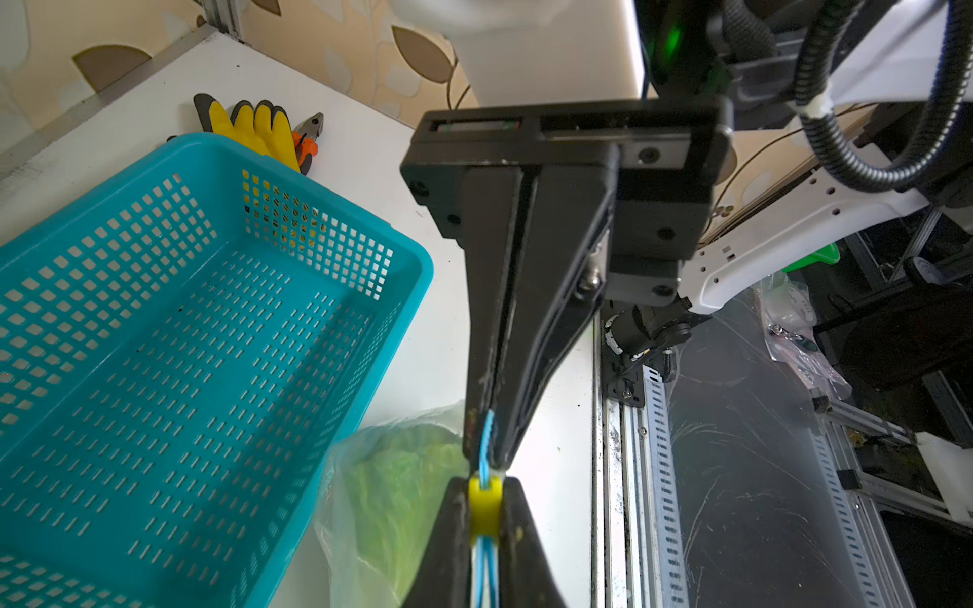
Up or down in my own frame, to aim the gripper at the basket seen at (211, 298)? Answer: down
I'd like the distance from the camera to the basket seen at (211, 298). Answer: 0.357 m
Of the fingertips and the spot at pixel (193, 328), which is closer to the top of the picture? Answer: the spot at pixel (193, 328)
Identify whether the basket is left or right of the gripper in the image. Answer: left
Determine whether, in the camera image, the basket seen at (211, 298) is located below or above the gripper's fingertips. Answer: above
